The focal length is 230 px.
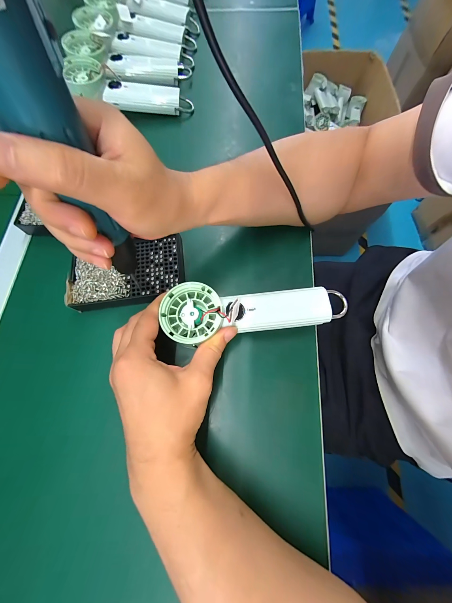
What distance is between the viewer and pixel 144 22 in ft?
1.383

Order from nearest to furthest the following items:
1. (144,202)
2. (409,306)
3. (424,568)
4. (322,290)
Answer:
1. (144,202)
2. (322,290)
3. (409,306)
4. (424,568)

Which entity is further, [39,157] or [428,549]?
[428,549]

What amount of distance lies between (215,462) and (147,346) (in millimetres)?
142

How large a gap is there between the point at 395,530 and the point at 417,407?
0.723 m

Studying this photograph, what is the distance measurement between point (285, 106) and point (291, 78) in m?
0.066

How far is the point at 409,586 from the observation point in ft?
1.726

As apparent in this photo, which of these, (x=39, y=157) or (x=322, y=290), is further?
(x=322, y=290)

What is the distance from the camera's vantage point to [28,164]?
0.104m

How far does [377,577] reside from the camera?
54.2 centimetres

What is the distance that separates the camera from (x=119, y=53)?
38.4 cm

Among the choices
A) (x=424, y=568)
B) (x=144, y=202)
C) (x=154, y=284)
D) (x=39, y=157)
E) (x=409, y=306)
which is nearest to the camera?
(x=39, y=157)

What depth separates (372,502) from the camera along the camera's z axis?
0.732m

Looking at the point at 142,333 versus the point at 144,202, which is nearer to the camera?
the point at 144,202

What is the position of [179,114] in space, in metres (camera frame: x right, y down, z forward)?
(-0.080, -0.318, 0.383)

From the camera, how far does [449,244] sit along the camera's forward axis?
0.251m

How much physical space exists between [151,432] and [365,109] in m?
1.444

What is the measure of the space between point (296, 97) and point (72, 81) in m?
0.356

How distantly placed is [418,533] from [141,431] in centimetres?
92.9

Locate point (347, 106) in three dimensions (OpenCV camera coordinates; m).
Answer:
(0.570, -0.913, 1.057)

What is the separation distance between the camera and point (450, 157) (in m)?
0.188

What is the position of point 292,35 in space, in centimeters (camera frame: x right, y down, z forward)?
(13.2, -53.1, 45.1)

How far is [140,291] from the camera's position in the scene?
278 mm
